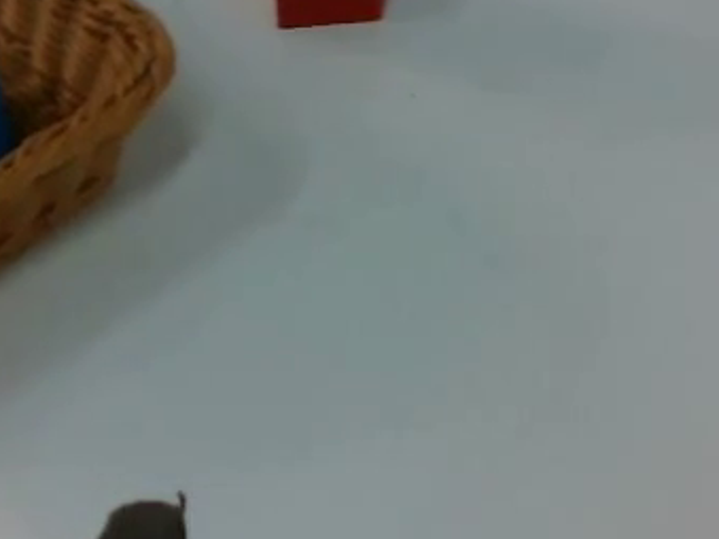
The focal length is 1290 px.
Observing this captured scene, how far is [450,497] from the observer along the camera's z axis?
0.44 m

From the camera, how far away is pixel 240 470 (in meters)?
0.44

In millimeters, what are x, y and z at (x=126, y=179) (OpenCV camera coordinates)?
(-96, -37, 527)

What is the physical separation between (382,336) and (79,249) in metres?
0.13

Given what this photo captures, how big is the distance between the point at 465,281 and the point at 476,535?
106 mm

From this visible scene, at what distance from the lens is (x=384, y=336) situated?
1.571 feet

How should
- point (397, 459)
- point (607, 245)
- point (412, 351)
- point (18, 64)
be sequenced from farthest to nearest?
point (18, 64)
point (607, 245)
point (412, 351)
point (397, 459)

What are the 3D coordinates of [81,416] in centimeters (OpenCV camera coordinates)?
(-9.8, 5.3, 45.4)

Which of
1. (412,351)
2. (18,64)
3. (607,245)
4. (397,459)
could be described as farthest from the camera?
(18,64)

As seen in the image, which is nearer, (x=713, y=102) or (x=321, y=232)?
(x=321, y=232)

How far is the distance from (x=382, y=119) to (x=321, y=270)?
0.285 ft

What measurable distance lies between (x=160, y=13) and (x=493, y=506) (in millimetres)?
287

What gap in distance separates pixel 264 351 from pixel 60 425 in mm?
78

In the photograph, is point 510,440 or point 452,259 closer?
point 510,440

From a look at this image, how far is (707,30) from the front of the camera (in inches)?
23.17

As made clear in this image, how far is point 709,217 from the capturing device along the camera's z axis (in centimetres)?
51.8

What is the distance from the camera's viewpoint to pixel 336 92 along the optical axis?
56.1 centimetres

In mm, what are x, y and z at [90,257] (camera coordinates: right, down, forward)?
(-105, -4, 500)

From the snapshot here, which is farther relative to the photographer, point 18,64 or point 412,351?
point 18,64

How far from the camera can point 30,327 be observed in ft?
1.57

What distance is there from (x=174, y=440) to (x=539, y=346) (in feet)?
0.45

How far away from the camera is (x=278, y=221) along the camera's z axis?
1.684 ft

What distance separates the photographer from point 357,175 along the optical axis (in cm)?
53.0
